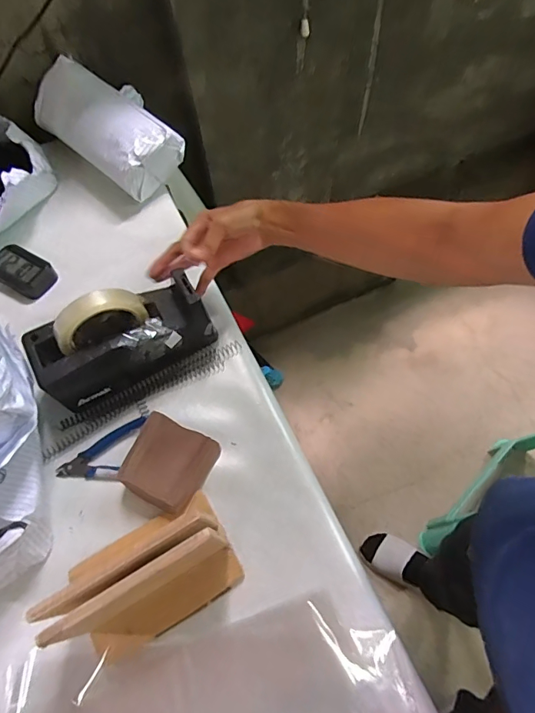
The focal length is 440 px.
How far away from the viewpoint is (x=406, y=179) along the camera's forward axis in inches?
55.60

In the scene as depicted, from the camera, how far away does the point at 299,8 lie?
759 millimetres

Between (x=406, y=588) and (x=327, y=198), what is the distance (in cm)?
107.4

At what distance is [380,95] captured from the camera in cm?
110.0

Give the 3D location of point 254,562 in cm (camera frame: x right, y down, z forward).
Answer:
(-1.4, 21.5, 45.8)

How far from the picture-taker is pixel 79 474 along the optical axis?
1.651 feet

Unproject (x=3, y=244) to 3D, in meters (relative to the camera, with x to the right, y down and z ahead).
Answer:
(-0.400, -0.169, 0.661)

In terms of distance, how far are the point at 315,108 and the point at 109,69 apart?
1.405 ft

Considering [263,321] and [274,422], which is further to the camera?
[263,321]

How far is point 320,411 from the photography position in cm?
143.1

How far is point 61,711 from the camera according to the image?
0.41 metres

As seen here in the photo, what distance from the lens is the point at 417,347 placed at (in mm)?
1543

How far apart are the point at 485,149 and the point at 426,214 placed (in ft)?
4.19

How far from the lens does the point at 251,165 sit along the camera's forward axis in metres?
1.00

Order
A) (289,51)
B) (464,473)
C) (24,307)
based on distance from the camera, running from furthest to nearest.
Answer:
(464,473)
(289,51)
(24,307)

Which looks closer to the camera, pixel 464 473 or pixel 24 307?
pixel 24 307

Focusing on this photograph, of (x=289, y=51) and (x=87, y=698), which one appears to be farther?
(x=289, y=51)

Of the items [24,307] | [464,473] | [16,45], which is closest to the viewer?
[24,307]

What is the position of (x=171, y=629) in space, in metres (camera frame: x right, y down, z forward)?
(-0.097, 0.274, 0.439)

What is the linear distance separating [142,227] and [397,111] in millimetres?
861

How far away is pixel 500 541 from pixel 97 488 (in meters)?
0.43

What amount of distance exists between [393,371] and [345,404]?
213 millimetres

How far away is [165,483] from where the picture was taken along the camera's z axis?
1.545 ft
